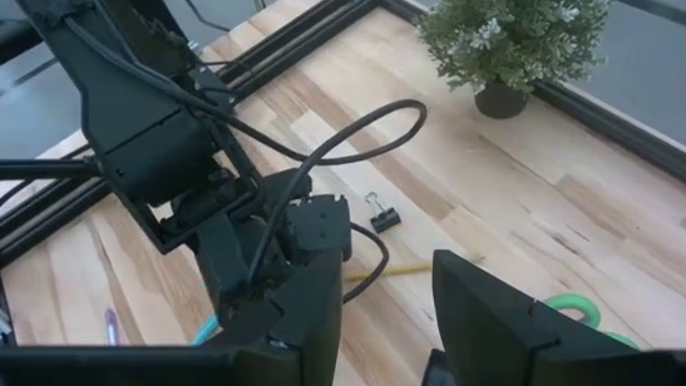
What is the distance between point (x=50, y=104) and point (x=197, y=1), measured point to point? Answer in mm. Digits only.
1024
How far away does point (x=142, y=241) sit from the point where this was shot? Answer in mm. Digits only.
562
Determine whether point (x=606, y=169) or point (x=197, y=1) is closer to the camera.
point (x=606, y=169)
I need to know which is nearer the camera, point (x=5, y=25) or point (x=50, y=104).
point (x=5, y=25)
